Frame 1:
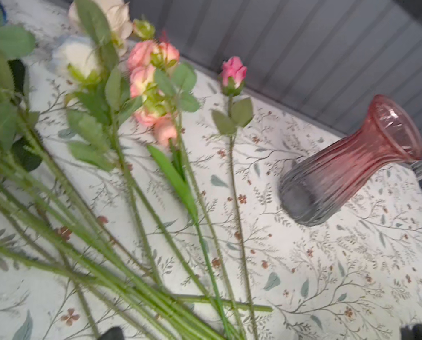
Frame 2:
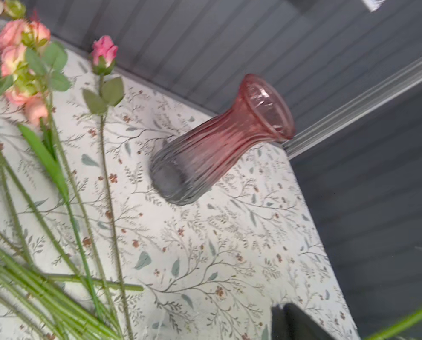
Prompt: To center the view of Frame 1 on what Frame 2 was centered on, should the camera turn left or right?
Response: Right

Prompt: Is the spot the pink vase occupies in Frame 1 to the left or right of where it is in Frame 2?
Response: Right

